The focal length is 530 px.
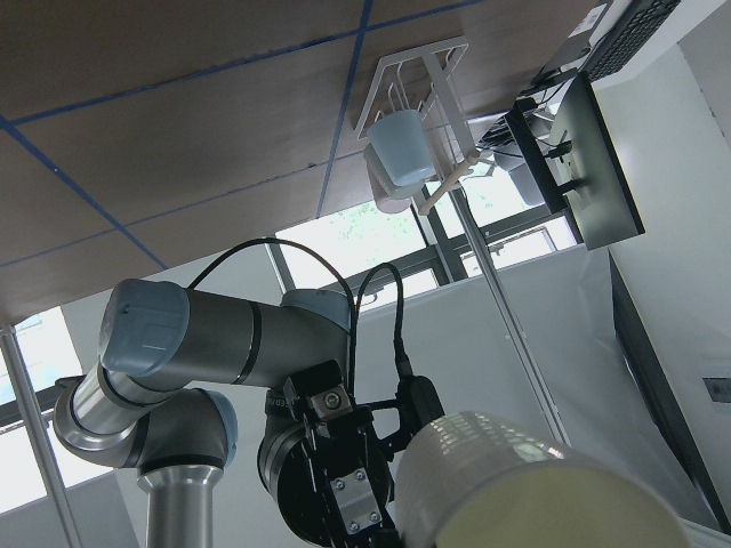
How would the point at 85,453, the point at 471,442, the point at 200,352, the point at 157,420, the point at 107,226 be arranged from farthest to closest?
the point at 107,226 → the point at 157,420 → the point at 85,453 → the point at 200,352 → the point at 471,442

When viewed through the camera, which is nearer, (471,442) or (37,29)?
(471,442)

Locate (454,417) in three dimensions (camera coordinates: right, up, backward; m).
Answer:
(0.030, -0.049, -0.184)

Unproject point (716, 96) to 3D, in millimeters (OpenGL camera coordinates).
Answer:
(1313, 677, -1978)

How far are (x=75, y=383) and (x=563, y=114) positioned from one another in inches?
40.89

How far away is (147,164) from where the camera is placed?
74.1 centimetres

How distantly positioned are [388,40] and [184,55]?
259 millimetres

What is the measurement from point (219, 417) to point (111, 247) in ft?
1.729

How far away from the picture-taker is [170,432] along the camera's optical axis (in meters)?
0.603

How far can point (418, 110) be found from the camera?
3.026 ft

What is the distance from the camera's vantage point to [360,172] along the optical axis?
1.159 m

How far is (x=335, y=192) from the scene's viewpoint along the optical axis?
123.2cm

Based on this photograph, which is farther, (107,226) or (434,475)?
(107,226)

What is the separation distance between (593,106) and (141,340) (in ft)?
2.928

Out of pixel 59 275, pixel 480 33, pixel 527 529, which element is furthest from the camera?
pixel 59 275

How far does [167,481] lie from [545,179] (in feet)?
3.313

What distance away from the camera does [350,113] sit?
83.8cm

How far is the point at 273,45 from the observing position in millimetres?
583

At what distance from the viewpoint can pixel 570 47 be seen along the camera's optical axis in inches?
40.66

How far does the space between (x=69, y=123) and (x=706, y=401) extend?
2.993 meters

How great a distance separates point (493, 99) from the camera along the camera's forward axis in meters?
1.035

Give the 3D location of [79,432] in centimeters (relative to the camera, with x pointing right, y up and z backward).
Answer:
(-28.7, -15.5, -53.1)
